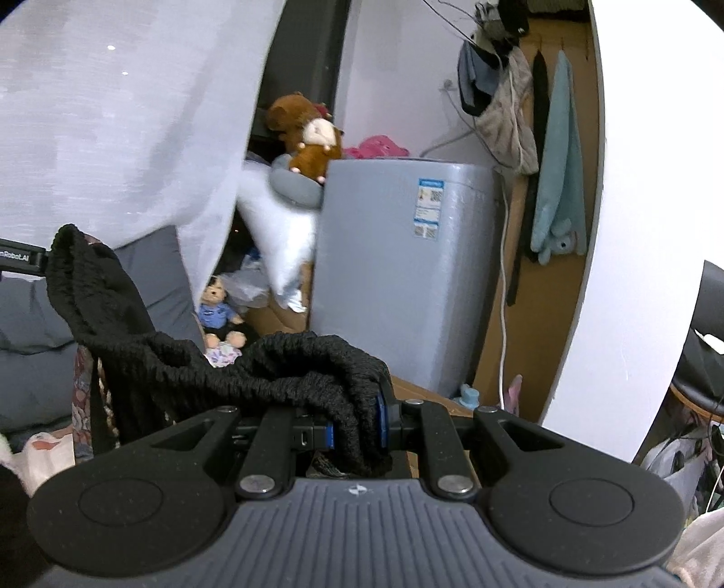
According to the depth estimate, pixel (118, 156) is 69.0cm from the camera.
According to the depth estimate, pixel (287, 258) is 101.1cm from the camera.
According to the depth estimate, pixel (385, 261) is 87.9cm from the camera.
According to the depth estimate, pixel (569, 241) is 73.0cm from the camera.
